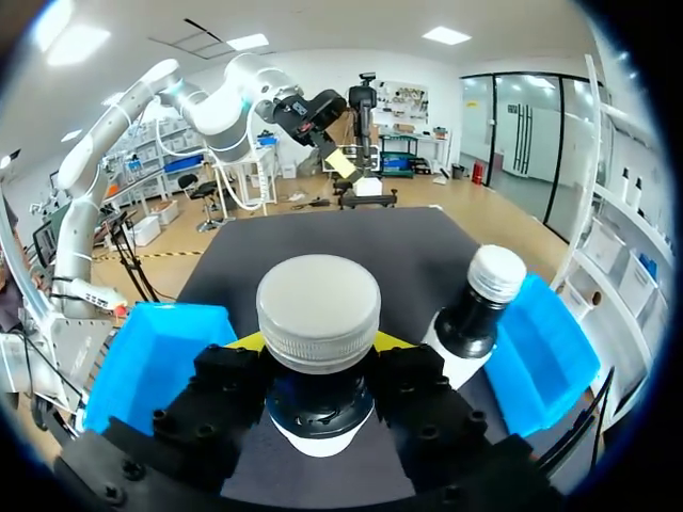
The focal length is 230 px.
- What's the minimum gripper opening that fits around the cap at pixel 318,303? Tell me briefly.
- Maybe 42 mm.
